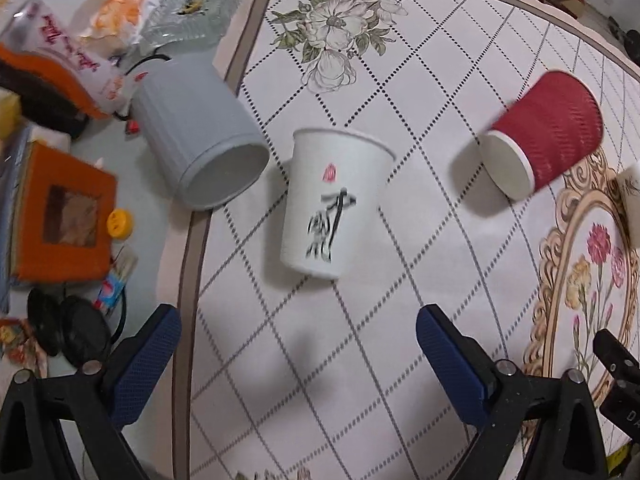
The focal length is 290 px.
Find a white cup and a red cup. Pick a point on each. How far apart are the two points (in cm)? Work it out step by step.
White cup: at (338, 169), depth ~ 16.6 cm
Red cup: at (524, 156), depth ~ 15.2 cm
Offset in the image plane ~ 13.5 cm
Depth offset = 16.6 - 15.2 = 1.4 cm
Distance = sqrt(offset in the image plane**2 + depth offset**2) = sqrt(13.5**2 + 1.4**2) = 13.6 cm
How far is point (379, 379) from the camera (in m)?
0.20
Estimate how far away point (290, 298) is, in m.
0.22
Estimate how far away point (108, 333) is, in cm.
24.4
